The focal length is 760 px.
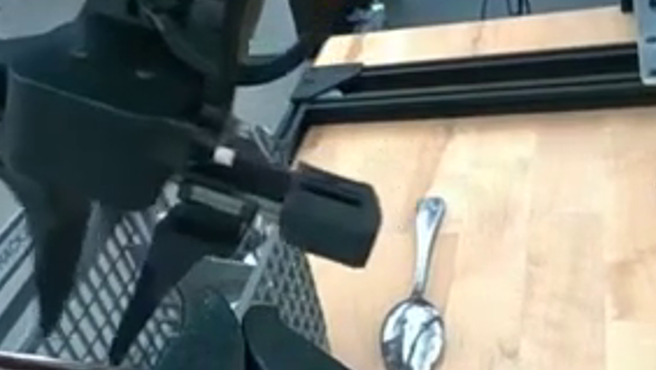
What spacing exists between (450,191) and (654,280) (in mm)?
164

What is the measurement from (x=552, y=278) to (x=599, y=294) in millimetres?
31

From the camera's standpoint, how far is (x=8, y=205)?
7.478ft

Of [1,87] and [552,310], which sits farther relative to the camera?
[552,310]

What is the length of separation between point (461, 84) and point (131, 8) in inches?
20.30

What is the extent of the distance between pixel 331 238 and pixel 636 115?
46.8cm

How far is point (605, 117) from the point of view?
0.659m

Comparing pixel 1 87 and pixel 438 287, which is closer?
pixel 1 87

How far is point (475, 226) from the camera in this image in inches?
23.20

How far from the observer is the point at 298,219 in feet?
0.839

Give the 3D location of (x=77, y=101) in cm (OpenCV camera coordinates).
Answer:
(-7.2, -2.4, 21.0)

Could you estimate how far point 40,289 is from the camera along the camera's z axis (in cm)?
28.1

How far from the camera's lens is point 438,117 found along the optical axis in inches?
27.97

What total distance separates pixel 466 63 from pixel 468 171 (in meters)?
0.146

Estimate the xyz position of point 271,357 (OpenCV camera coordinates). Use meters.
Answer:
(-0.007, 0.020, 0.087)

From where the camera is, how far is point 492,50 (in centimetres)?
78.0

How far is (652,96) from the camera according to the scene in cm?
65.7

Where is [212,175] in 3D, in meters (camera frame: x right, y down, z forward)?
(-0.041, -0.003, 0.264)

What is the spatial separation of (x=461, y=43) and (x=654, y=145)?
24.4cm

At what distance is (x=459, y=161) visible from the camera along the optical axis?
655 millimetres
